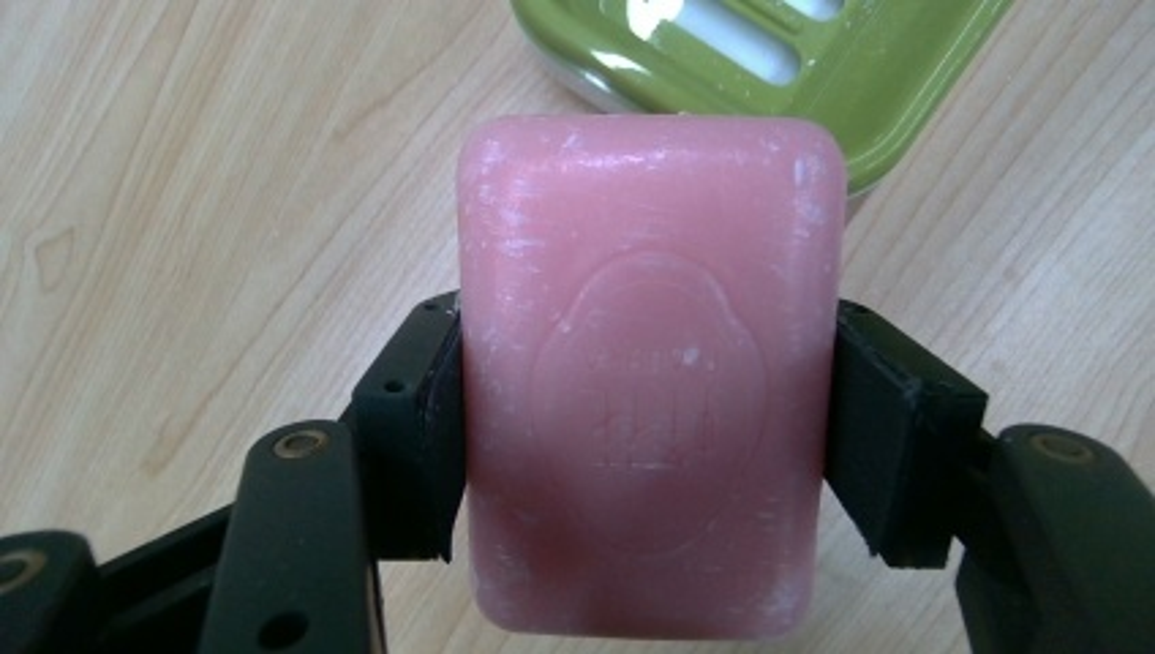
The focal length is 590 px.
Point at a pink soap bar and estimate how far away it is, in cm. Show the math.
Position in the image: (652, 224)
Opposite edges: (467, 376), (829, 376)
Apparent size = 829 - 467 = 362 px
True size ≈ 4.9 cm
Distance = focal length * true size / apparent size = 590 * 4.9 / 362 = 8.0 cm
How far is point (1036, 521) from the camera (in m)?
0.057
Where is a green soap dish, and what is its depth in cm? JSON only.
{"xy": [851, 64], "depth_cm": 13.3}
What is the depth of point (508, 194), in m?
0.075
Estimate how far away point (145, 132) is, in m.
0.167
